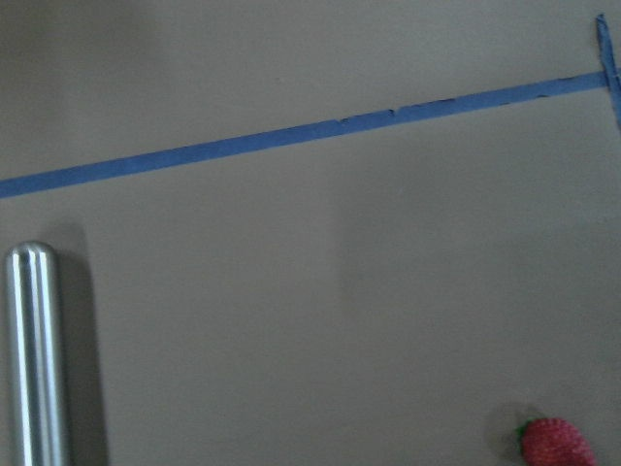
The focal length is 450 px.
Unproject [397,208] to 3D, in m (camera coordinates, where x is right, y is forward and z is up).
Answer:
(0.048, 0.250, 0.015)

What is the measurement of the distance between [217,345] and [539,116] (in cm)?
22.3

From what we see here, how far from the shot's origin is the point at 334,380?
23.8 centimetres

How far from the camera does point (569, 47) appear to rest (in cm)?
26.7

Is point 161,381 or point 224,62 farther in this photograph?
point 224,62

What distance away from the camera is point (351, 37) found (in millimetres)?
259

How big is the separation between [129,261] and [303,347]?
10.2cm

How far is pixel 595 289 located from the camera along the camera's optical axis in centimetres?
25.2

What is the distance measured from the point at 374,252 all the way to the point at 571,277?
0.112m

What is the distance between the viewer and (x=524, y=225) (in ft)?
0.831

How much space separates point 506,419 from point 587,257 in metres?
0.101

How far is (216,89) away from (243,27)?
0.130 feet

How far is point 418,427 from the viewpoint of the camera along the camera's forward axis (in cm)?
23.7

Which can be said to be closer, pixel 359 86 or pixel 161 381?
pixel 161 381

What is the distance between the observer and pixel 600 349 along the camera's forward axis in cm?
24.8

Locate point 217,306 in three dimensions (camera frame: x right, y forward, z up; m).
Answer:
(-0.049, 0.238, -0.037)

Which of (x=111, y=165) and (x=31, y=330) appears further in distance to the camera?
(x=111, y=165)

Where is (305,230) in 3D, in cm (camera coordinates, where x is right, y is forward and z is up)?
(-0.3, 24.5, 0.3)

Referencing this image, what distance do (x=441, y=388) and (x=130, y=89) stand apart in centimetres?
23.4

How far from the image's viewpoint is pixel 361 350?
24.0cm

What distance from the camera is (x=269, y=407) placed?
0.234 meters
